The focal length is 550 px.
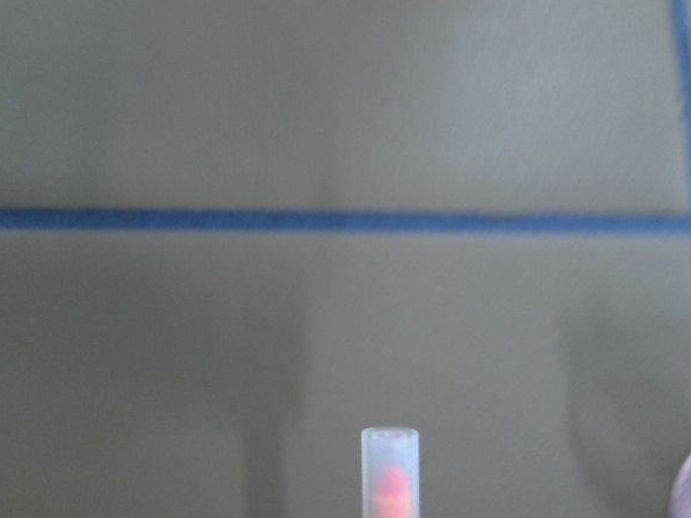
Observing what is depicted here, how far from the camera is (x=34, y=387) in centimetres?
23.7

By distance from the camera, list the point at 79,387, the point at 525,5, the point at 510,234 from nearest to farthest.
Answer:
1. the point at 79,387
2. the point at 510,234
3. the point at 525,5

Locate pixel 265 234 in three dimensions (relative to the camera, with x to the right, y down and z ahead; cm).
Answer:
(-3.7, -1.1, 25.3)

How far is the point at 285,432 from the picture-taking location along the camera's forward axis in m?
0.237

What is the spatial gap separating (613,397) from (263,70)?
22.5 cm

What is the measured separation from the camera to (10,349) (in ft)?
0.785

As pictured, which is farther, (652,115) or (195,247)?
(652,115)

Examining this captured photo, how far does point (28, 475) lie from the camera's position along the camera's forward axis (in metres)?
0.230

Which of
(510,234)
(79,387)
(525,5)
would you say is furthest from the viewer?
(525,5)

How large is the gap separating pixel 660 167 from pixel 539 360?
0.115 m

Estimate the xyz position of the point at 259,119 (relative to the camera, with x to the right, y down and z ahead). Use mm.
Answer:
(-41, -67, 263)

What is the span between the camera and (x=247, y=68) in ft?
0.878

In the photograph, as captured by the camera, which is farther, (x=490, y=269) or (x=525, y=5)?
(x=525, y=5)

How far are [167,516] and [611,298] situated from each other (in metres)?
0.220

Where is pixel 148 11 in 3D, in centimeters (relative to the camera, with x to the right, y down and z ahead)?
(-9.6, -12.2, 27.1)

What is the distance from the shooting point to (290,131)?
263mm

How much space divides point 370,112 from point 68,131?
0.142 meters

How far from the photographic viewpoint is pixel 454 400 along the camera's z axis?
24.3cm

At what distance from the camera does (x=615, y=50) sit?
0.912 feet

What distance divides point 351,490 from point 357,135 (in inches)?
6.35

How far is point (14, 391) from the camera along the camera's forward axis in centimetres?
23.6

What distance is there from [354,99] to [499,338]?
0.133m
